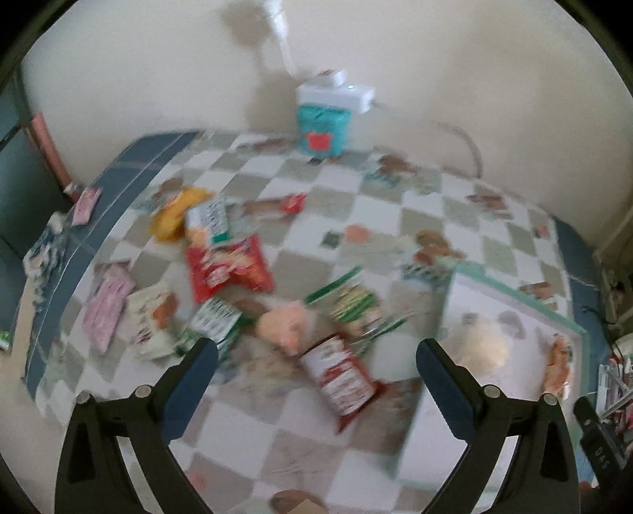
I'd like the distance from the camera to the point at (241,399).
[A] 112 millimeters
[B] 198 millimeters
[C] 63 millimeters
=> [B] 198 millimeters
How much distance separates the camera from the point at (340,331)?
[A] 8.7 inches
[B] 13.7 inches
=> [A] 8.7 inches
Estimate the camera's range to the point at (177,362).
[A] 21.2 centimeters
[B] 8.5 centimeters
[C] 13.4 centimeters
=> [A] 21.2 centimeters
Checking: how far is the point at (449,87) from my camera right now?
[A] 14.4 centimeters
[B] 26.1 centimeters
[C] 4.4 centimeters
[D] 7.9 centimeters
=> [B] 26.1 centimeters
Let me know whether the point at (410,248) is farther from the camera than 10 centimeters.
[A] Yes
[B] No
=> [A] Yes
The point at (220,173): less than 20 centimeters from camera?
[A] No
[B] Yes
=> [A] No
